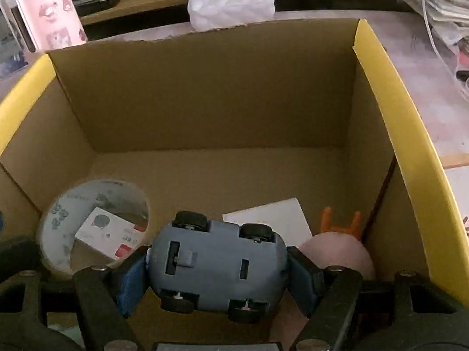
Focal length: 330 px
(1) Which would a lidar pulse from the camera bounce back from later: the tape roll or the pink plush toy?
Solution: the tape roll
(2) To touch the pink plush toy and then the grey-blue toy car, should the gripper travel to the left or right?
Solution: left
(3) If you stood in front of the camera looking at it, would the small white card box at (x=110, y=231) be on your left?
Solution: no
(4) Suppose the tape roll and the pink plush toy swapped spots. In the image, which side of the tape roll would the pink plush toy then be on: left or right?
Solution: left
(5) Which way, left or right, is the wrong direction to pan the camera to centre the tape roll?
Solution: right
(6) Does the tape roll fall short of being as close to the camera as the grey-blue toy car?
Solution: yes
